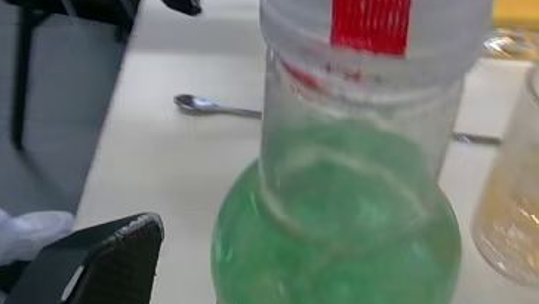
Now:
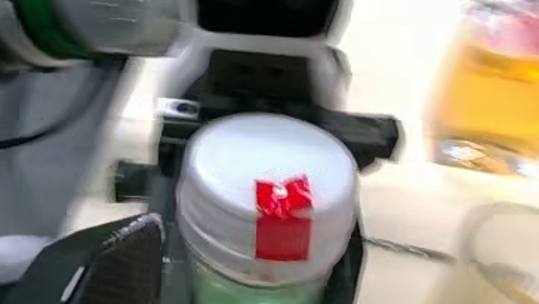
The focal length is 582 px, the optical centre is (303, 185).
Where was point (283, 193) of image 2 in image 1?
moved
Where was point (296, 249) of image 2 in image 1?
moved
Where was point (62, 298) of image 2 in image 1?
on the gripper
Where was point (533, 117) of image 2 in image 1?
out of view
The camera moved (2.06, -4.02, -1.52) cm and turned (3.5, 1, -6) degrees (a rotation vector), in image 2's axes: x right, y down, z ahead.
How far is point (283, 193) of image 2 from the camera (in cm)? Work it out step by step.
Match in image 1: it moved, so can't triangulate
Depth ≈ 11.0 cm
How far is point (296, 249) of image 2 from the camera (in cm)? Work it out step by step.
Match in image 1: it moved, so can't triangulate
Depth ≈ 11.1 cm
